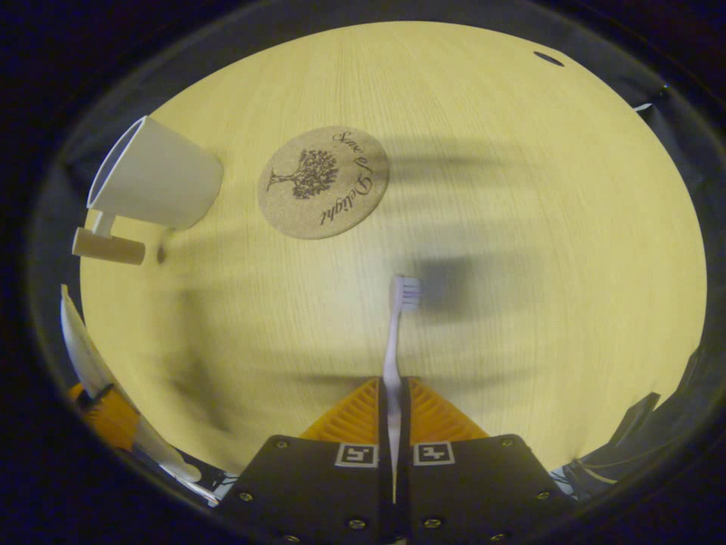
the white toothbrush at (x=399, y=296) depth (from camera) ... 12.2 centimeters
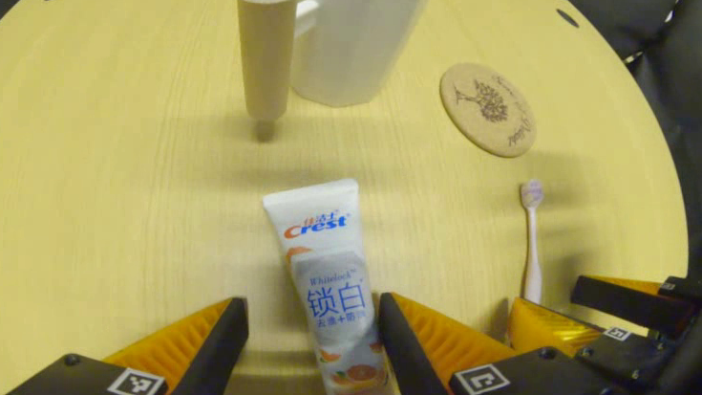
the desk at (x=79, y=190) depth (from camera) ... 13.3 centimeters
